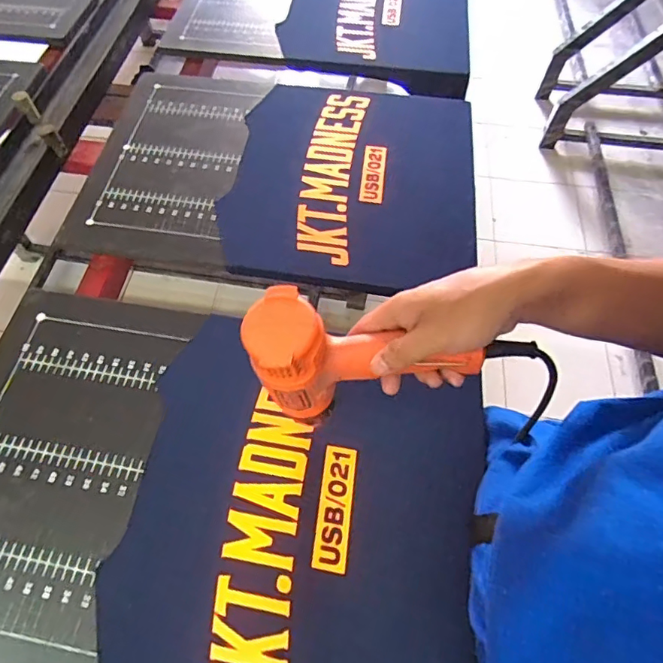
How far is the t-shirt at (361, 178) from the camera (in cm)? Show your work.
Edges: (215, 207), (475, 207)
Actual span ≈ 40.4 cm
Span in the image = 475 - 215 = 260 px
Focal length ≈ 500 px
Distance = focal length · actual span / span in the image = 500 · 40.4 / 260 = 77.7 cm
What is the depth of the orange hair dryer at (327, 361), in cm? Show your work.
Edges: (257, 300), (477, 373)
Actual span ≈ 19.3 cm
Span in the image = √((477 - 257)² + (373 - 300)²) = 232 px
Distance = focal length · actual span / span in the image = 500 · 19.3 / 232 = 41.6 cm
